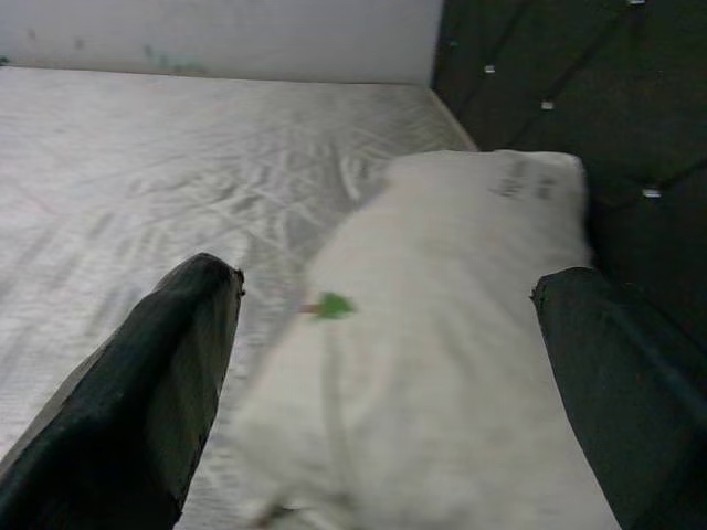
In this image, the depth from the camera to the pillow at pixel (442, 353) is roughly 341 mm.
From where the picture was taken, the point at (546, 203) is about 524 mm away.
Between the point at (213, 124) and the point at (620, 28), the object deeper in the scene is the point at (213, 124).
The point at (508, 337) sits 353 mm from the camera.
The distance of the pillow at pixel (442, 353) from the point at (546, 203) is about 277 mm.
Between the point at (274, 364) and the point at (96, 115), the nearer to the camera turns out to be the point at (274, 364).
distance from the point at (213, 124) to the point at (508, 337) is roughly 894 mm
